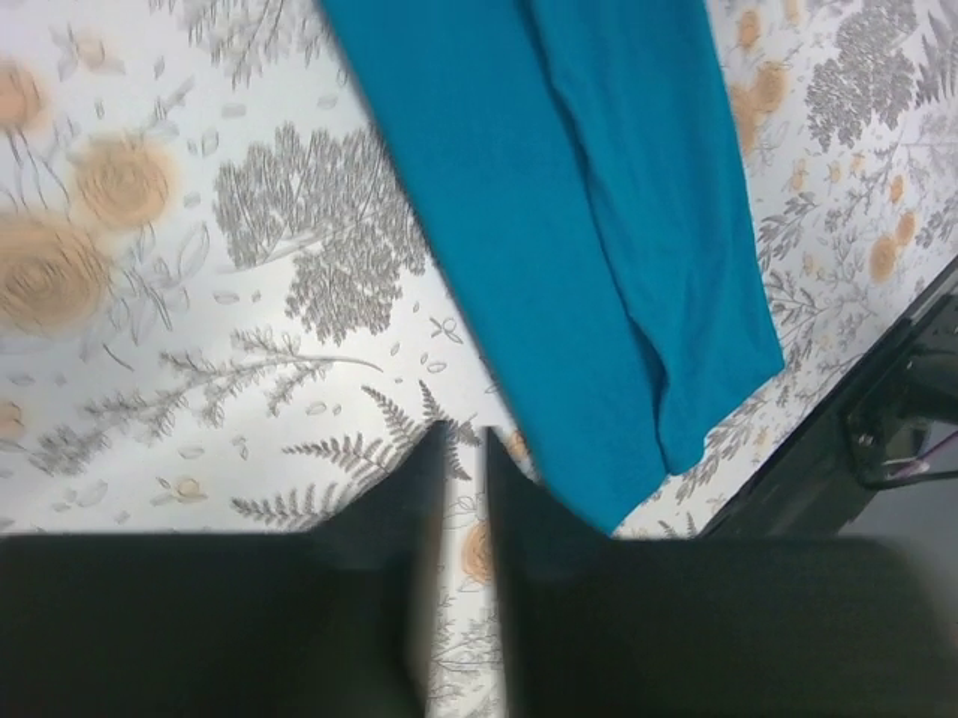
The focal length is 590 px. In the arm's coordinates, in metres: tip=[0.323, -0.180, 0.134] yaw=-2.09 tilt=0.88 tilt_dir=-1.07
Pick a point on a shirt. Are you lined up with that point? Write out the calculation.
Shirt: pixel (599, 225)
Spot straight below the gripper: (316, 368)
Offset right in the image: about 0.149 m
Offset up in the image: about 0.064 m
Image right, in the arm's axes = (cos(yaw), sin(yaw)) = (cos(-2.09), sin(-2.09)) = (-0.496, -0.868)
Image up, in the arm's axes = (-sin(yaw), cos(yaw)) = (0.868, -0.496)
Move = offset right * image right + offset up * image up = 0.149 * (-0.496, -0.868) + 0.064 * (0.868, -0.496) = (-0.018, -0.161) m
Target = tip + move = (0.323, -0.180) + (-0.018, -0.161) = (0.305, -0.341) m
Distance to move = sqrt((-0.018)^2 + (-0.161)^2) = 0.162 m
Lined up (within 0.02 m)? 0.162 >= 0.02, so no
